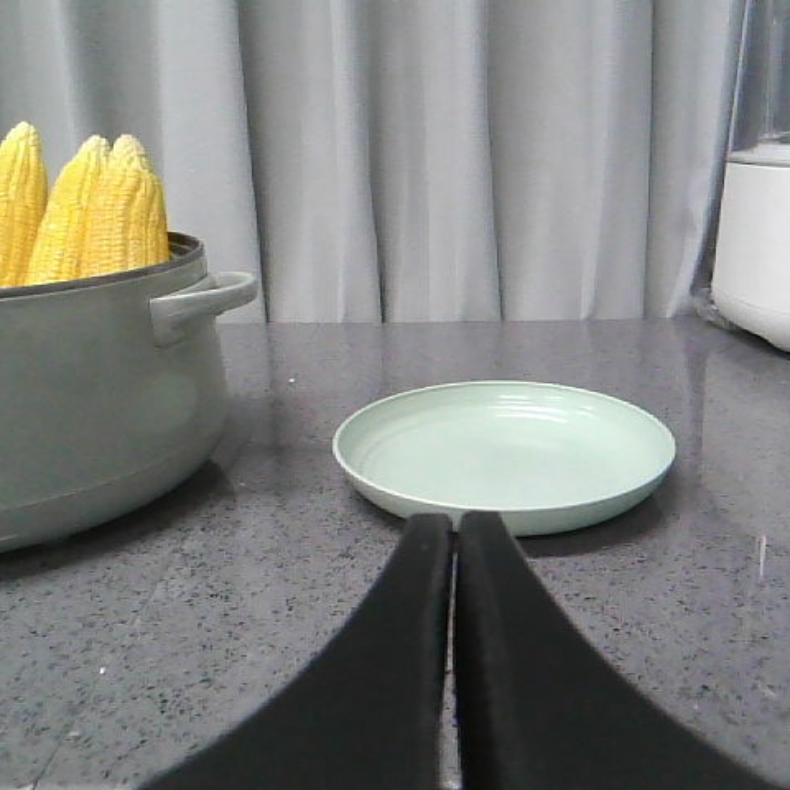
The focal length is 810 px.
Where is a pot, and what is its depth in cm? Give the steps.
Pixel: (79, 394)
Edge pixels: (58, 284), (118, 514)
Apparent span = sqrt((118 - 58)^2 + (514 - 284)^2) = 238 px
Real span: about 11.9 cm
Distance from the camera = focal length * real span / apparent span = 810 * 11.9 / 238 = 40.5 cm
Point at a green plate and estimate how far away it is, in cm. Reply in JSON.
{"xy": [553, 456], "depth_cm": 50.2}
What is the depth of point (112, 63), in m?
0.797
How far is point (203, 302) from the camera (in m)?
0.412
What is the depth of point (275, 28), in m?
0.787
